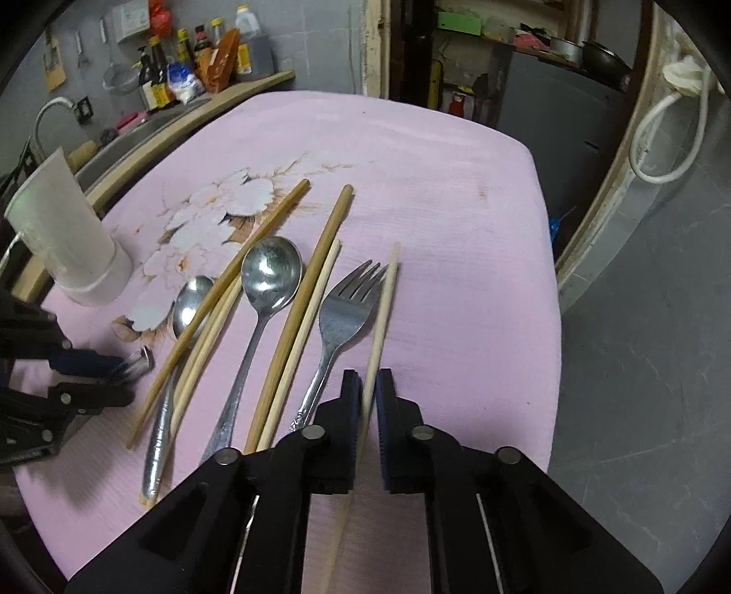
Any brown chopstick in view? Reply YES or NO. YES
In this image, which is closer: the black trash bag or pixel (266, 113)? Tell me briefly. This image doesn't seem to have a black trash bag in it.
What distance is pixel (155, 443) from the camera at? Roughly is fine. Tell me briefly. Its depth is about 110 mm.
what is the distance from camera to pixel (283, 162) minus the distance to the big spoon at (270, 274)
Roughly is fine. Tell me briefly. Approximately 86 mm.
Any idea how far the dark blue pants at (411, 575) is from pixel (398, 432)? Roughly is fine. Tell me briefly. I can't spot any dark blue pants.
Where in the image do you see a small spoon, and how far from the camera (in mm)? (192, 302), 157 mm
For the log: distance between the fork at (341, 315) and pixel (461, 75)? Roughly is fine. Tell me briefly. The distance is about 1922 mm.
